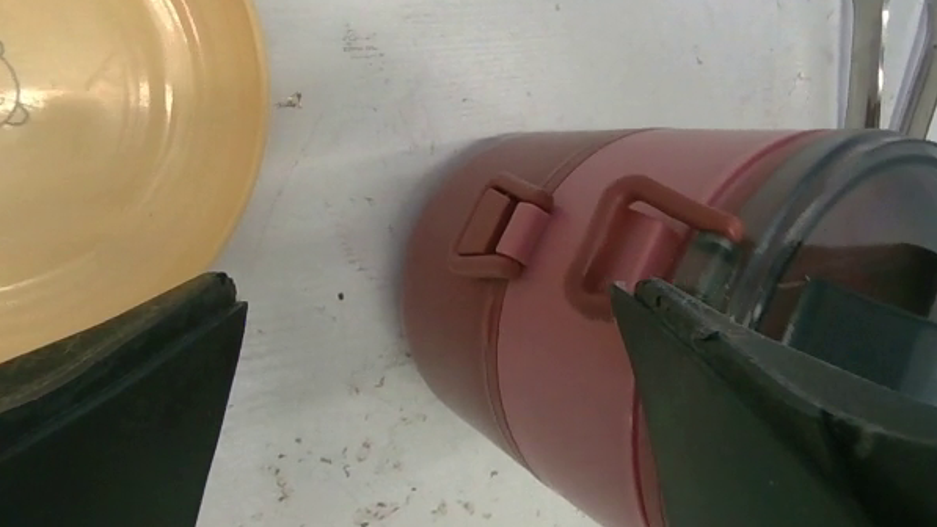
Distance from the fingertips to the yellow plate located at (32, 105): 17.2 cm.
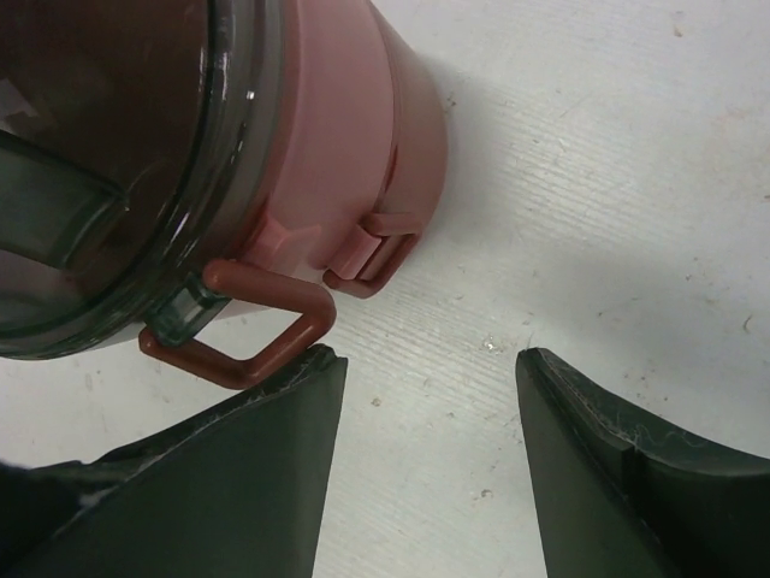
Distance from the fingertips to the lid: 9.8 cm.
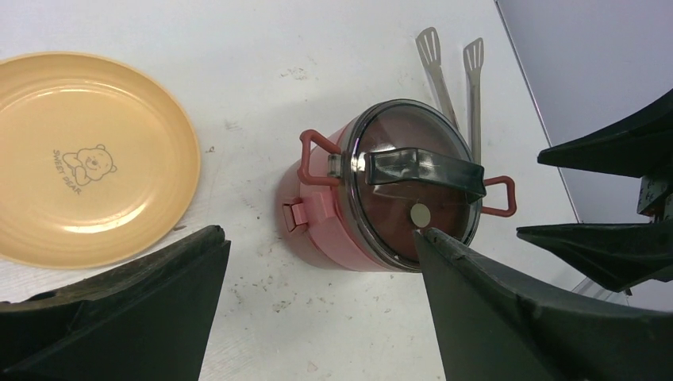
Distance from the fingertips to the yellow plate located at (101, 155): 29.2 cm.
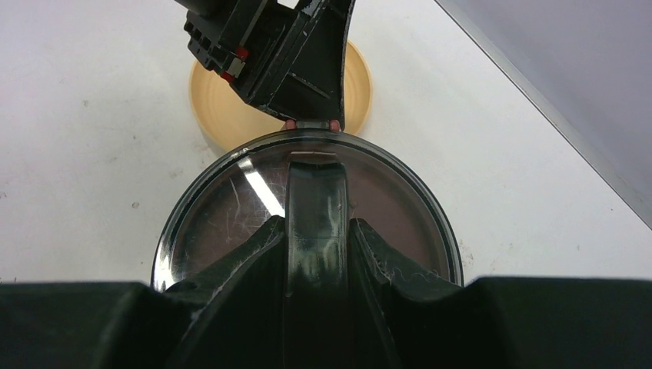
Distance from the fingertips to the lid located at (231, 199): 4.6 cm.
